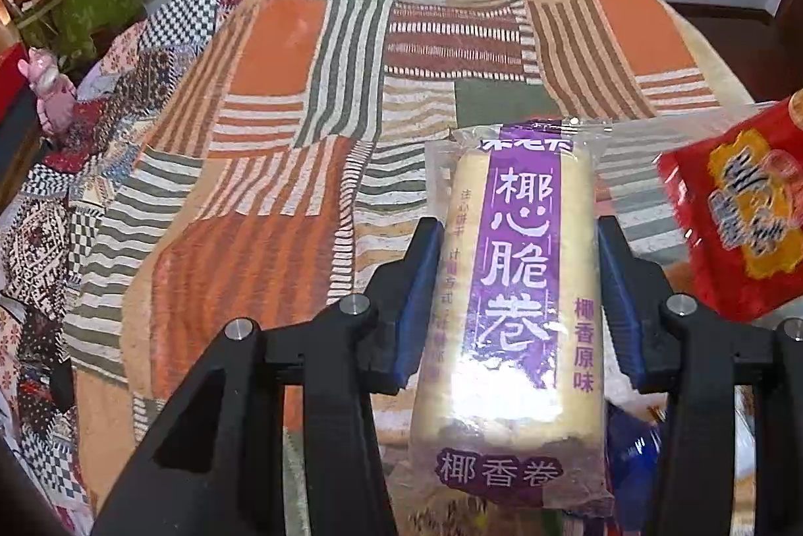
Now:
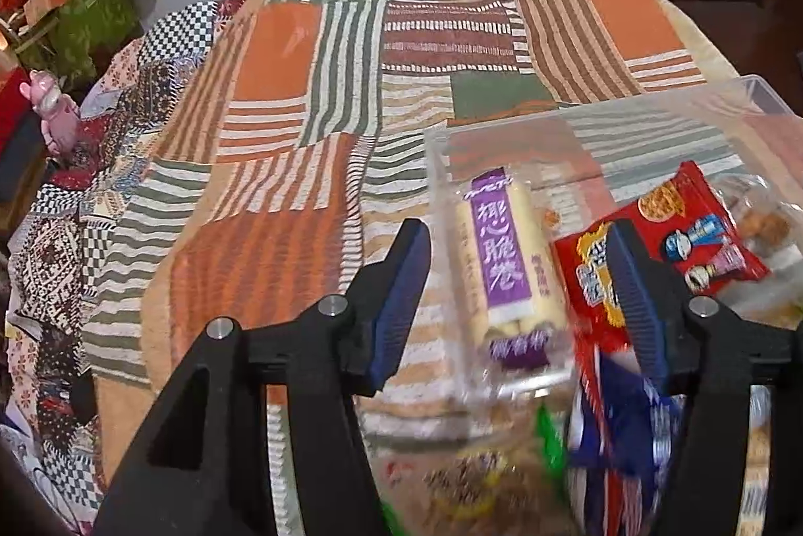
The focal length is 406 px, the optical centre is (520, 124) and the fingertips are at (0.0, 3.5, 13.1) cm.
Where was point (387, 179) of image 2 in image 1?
[382, 189]
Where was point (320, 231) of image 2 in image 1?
[311, 239]
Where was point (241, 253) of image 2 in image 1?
[227, 256]
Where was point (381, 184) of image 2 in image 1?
[376, 195]
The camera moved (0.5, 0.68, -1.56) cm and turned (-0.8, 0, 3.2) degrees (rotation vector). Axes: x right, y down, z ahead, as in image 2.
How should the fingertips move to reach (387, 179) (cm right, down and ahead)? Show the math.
Same point in image 1: (382, 189)
Lens distortion: small
Corrected for the turn = (382, 189) rotated by (0.8, 0, -3.2) degrees = (386, 191)
Disparity in y = 191 - 179 = 12 px
Pixels from centre = 191 - 124 = 67 px
Depth = (focal length · move down - pixels from centre · move ahead) / disparity = (406 · 0.68 - 67 · (-1.56)) / 12 = (276.08 - (-104.52)) / 12 = 380.6 / 12 = 31.7 cm
Right of the camera ≈ -10.9 cm
Down from the camera ≈ 4.6 cm
From the fingertips = (right, down, depth) - fingertips = (-10.9, 4.6, 31.7) - (0.0, 3.5, 13.1) = (-10.9, 1.1, 18.6) cm
Between the fingers? no
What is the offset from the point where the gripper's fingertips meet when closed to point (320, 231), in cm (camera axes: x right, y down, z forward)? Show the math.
Same point in image 1: (311, 239)
Lens distortion: too large to triangulate
Depth by eye ≈ 28.1 cm
Right of the camera ≈ -15.5 cm
Down from the camera ≈ 8.3 cm
From the fingertips = (right, down, depth) - fingertips = (-15.5, 8.3, 28.1) - (0.0, 3.5, 13.1) = (-15.5, 4.8, 15.0) cm
Between the fingers? no
